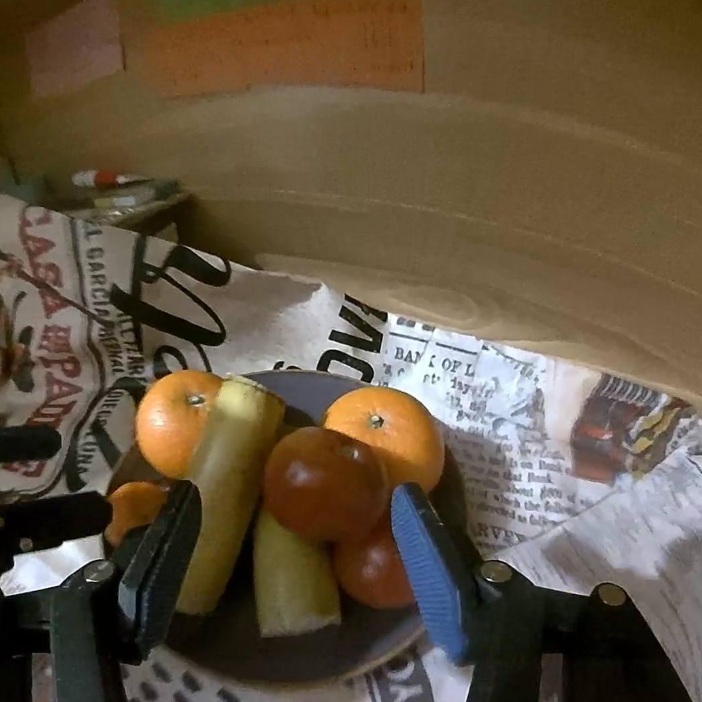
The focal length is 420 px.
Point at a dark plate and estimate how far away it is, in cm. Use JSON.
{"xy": [225, 640], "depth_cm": 16.1}
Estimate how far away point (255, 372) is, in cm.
30.0
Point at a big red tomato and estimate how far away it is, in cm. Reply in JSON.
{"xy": [326, 483], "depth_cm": 14.6}
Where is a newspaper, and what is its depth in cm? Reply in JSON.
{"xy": [594, 477], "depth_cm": 22.2}
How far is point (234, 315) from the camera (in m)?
0.286
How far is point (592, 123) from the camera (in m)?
0.153
